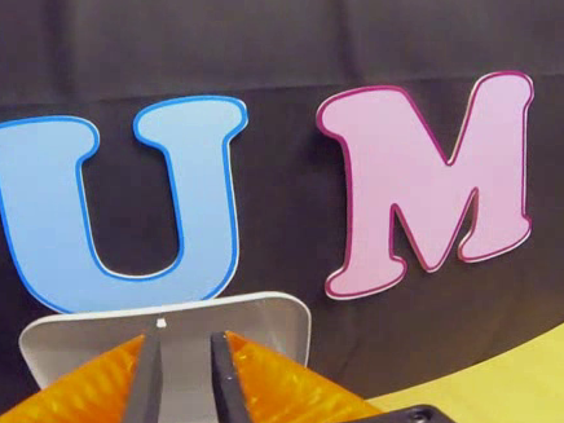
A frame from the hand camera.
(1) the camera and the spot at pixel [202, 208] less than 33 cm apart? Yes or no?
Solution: no
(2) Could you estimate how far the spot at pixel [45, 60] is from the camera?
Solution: 38.5 cm
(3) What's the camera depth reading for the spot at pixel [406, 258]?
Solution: 57.8 cm
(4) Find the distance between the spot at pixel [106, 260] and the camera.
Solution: 46.3 cm
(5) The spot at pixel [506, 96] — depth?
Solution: 53.5 cm
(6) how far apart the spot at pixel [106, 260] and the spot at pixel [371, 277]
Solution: 35.0 cm
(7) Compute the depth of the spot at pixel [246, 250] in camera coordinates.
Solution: 51.3 cm
